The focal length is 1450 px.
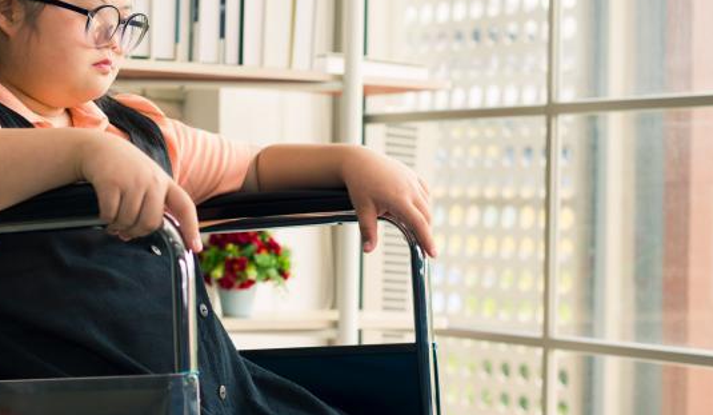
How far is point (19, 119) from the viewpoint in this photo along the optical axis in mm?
1435

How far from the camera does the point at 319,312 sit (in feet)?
8.87

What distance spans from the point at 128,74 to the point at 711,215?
3.80 feet

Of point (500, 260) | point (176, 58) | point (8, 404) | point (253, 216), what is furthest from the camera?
point (500, 260)

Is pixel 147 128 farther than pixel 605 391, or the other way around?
pixel 605 391

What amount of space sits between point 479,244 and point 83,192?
203cm

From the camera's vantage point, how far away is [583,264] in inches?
116

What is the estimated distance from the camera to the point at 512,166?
299cm

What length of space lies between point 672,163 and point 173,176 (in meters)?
1.48

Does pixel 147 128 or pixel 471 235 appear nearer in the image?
pixel 147 128

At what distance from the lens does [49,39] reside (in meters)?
1.44

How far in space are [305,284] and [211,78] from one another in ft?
2.32

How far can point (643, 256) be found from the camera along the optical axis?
2.94 metres

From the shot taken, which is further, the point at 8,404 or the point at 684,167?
the point at 684,167

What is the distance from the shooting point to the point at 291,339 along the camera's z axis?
3076 mm

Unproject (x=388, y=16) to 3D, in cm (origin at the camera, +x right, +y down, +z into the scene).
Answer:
(7, -42, 323)

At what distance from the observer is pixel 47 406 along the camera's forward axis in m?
1.22

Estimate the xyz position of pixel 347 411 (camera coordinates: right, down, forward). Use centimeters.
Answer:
(-1, 22, 153)

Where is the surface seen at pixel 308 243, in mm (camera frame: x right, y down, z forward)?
(-105, 79, 3184)

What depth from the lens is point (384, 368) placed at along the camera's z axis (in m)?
1.51

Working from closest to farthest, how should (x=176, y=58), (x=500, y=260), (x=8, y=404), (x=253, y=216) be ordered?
(x=8, y=404)
(x=253, y=216)
(x=176, y=58)
(x=500, y=260)

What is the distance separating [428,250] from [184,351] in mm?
381

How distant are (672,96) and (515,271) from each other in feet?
2.00
